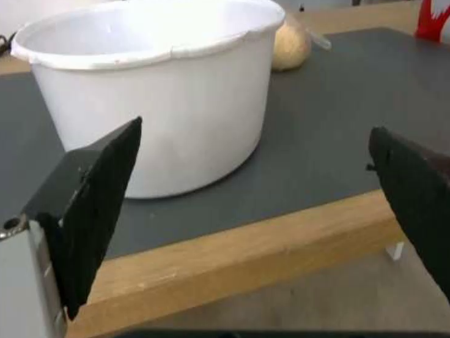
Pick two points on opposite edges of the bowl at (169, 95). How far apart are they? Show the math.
True size ≈ 17.5 cm
Endpoints: (48, 109), (268, 84)
Apparent size = √((268 - 48)² + (109 - 84)²) = 221 px
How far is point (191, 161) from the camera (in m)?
0.231
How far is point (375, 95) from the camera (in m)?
0.382
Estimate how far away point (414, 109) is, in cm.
34.8
